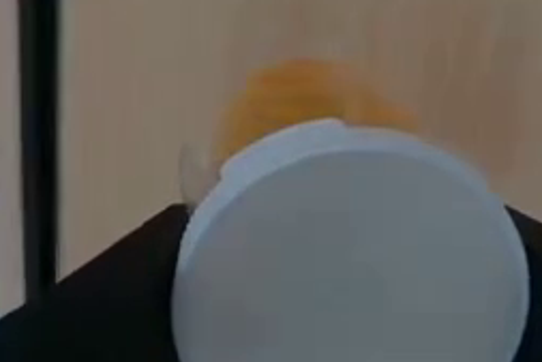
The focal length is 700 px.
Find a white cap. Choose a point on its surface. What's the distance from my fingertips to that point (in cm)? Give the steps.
Where the fingertips would meet: pixel (349, 243), depth: about 11.0 cm
White cap: pixel (350, 298), depth: about 8.2 cm
Forward = object depth - fingertip depth = 8.2 - 11.0 = -2.8 cm
Right of the fingertips: about -0.2 cm
Down from the fingertips: about 0.2 cm
Distance = sqrt(forward^2 + right^2 + down^2) = sqrt((-2.8)^2 + (-0.2)^2 + 0.2^2) = 2.8 cm
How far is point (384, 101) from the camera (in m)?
0.180
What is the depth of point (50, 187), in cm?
20.0
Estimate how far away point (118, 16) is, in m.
0.184
